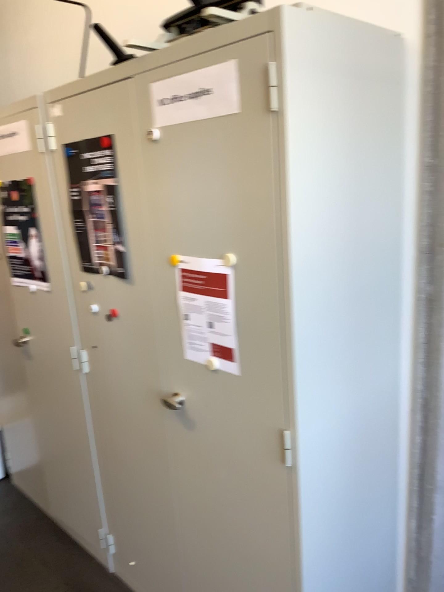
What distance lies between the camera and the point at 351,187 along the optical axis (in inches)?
45.7

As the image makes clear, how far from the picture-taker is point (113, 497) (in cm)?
200

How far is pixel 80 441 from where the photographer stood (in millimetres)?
2084

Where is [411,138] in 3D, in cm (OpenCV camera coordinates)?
(51, -40, 132)

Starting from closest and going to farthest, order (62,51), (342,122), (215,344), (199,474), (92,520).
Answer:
1. (342,122)
2. (215,344)
3. (199,474)
4. (92,520)
5. (62,51)

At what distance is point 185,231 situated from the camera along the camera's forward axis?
4.15 feet

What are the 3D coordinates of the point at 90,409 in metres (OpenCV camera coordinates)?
(-0.52, 0.48, 1.96)

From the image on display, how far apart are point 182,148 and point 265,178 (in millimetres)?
269

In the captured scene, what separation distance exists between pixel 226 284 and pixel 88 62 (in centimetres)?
171

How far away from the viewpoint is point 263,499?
130 cm

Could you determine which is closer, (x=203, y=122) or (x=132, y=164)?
(x=203, y=122)

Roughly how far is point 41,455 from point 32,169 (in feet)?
4.68

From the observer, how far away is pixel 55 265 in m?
1.89

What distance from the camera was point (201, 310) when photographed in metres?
1.28

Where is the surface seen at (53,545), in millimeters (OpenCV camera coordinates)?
(-764, 1166, 2246)

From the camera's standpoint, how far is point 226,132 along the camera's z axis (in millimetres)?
1081

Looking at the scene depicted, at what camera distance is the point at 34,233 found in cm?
196

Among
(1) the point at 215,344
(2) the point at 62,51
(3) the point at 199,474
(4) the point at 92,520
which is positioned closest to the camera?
(1) the point at 215,344

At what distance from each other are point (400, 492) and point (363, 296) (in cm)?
73

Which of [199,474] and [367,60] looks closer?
[367,60]

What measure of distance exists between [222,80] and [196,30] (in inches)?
19.2

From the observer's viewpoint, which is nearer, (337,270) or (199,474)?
(337,270)

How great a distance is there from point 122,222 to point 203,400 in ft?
1.92
